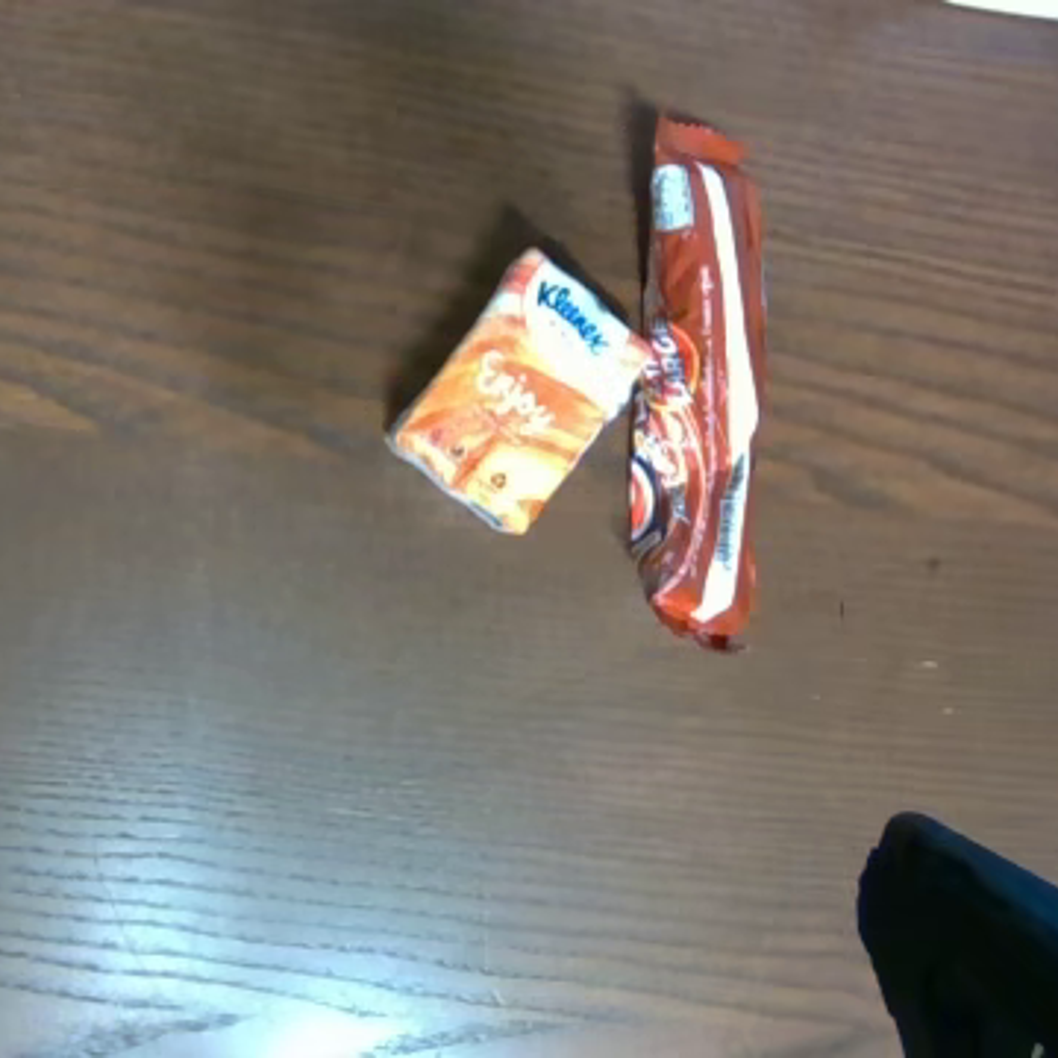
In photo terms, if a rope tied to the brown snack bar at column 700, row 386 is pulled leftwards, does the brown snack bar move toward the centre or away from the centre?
Toward the centre
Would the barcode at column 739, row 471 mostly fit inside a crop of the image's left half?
No
